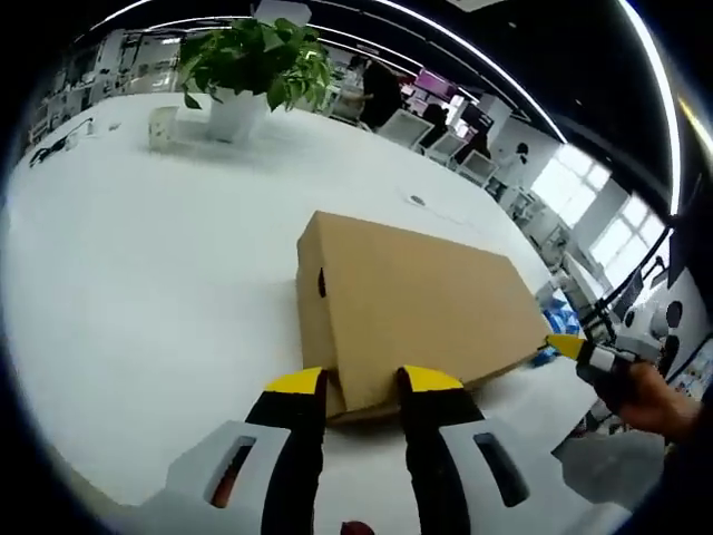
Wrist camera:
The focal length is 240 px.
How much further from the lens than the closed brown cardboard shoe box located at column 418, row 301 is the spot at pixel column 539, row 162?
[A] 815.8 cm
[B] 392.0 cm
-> B
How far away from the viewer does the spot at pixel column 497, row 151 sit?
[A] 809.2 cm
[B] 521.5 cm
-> B
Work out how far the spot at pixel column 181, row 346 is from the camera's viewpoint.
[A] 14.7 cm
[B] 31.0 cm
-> A
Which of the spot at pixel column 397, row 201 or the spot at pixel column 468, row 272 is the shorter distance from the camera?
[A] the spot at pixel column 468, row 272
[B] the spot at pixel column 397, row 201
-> A
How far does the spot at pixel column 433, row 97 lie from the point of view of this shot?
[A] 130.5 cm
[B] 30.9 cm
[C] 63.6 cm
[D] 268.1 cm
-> D
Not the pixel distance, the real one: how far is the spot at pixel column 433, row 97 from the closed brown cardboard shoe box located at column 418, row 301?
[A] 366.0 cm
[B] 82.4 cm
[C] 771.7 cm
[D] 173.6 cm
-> A
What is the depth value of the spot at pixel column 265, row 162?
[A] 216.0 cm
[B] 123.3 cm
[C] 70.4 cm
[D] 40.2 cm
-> D
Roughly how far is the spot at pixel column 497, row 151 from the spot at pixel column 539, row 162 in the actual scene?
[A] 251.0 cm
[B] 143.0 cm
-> B
